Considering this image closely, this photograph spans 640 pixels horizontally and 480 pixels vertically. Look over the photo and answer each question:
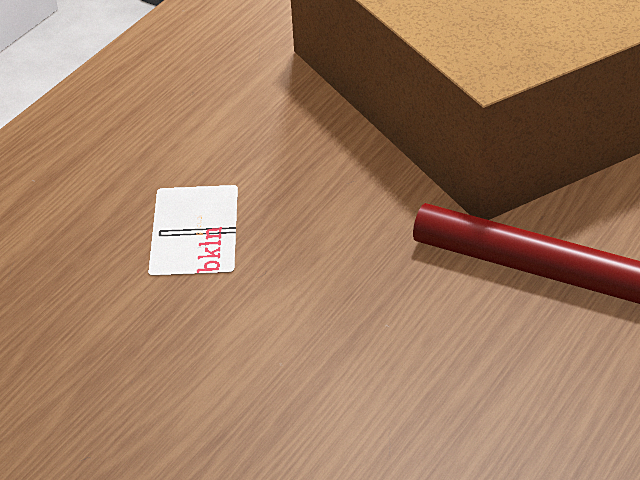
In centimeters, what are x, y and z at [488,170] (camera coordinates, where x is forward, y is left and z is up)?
(94.7, -10.5, 4.3)

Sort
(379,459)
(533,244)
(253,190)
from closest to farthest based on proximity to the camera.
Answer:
(379,459) → (533,244) → (253,190)

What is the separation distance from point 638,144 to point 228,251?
285 millimetres

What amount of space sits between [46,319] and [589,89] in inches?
14.46

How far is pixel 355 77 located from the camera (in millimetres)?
1053

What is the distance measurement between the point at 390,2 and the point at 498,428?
12.27 inches

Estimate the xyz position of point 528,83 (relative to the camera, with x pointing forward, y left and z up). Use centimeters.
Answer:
(92.7, -12.8, 9.6)

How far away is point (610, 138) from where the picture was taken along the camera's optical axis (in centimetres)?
99.4

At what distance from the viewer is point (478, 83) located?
3.048 ft

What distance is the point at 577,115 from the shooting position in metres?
0.96

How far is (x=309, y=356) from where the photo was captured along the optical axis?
891mm

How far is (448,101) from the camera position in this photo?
94.7cm

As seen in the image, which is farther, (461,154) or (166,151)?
(166,151)

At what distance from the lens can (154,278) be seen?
3.111 feet

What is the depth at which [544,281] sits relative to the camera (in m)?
0.93

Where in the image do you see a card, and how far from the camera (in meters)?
[194,230], 0.980 meters

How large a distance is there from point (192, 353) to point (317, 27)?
0.959 ft

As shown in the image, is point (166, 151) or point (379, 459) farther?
point (166, 151)
